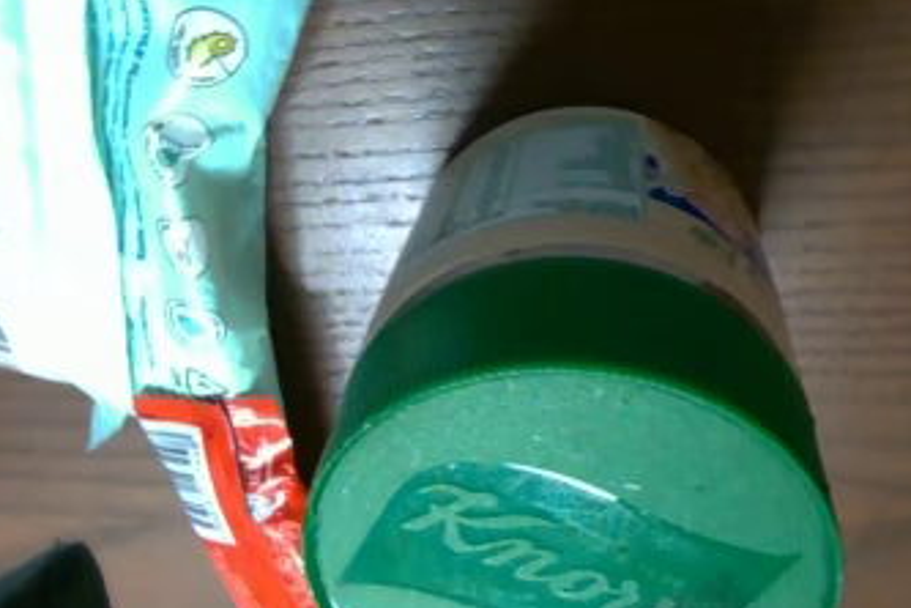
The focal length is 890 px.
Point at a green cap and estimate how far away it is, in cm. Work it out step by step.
Location: (575, 540)
Edge pixels: (313, 501), (827, 501)
Span in pixels = 827 - 313 = 514 px
Actual span ≈ 6.0 cm
Depth = focal length × actual span / span in pixels = 890 × 6.0 / 514 = 10.4 cm
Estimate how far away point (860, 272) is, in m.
0.177
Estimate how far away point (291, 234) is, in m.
0.183
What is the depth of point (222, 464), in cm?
18.5
